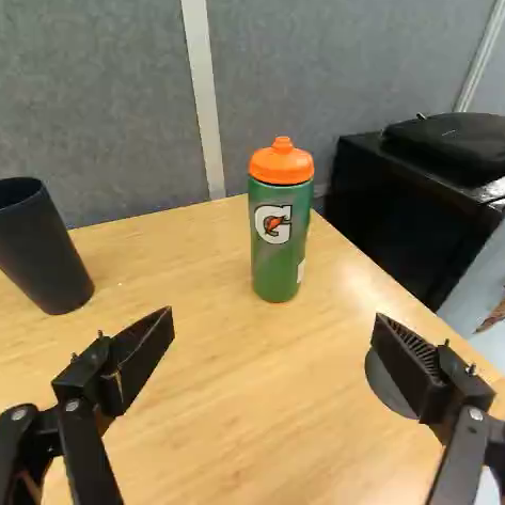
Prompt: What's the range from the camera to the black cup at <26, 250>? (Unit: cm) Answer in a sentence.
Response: The camera sees the black cup at <26, 250> at a depth of 27.4 cm.

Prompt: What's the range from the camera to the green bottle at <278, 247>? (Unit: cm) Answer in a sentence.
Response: The camera sees the green bottle at <278, 247> at a depth of 30.7 cm.

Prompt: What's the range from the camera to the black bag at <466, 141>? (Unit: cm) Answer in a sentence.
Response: The camera sees the black bag at <466, 141> at a depth of 52.4 cm.

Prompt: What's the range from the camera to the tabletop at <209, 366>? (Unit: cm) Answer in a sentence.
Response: The camera sees the tabletop at <209, 366> at a depth of 30.0 cm.

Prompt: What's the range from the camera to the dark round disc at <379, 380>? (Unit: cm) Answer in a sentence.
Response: The camera sees the dark round disc at <379, 380> at a depth of 29.1 cm.

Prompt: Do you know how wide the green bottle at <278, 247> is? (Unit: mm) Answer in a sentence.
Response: In reality, the green bottle at <278, 247> is 71 mm wide.

